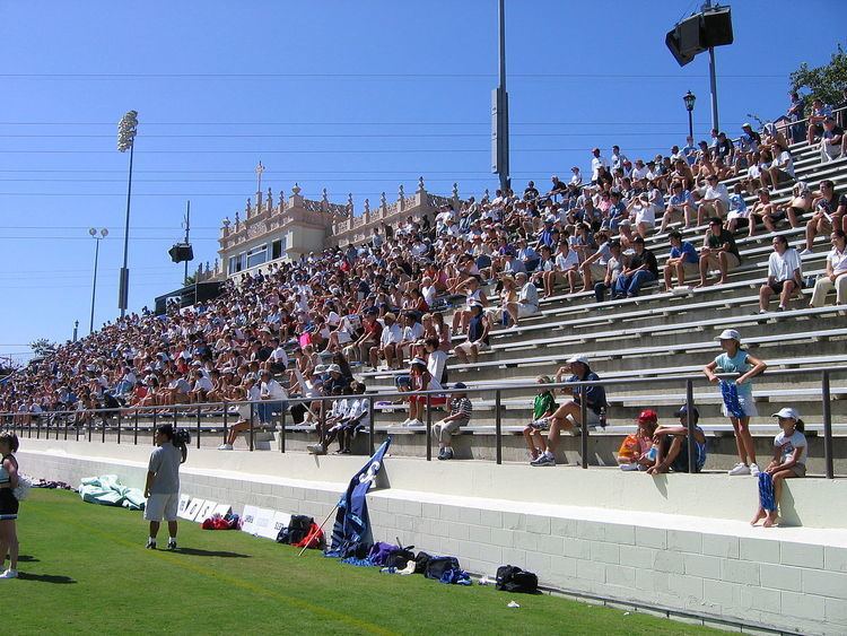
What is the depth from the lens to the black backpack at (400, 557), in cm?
1078.1
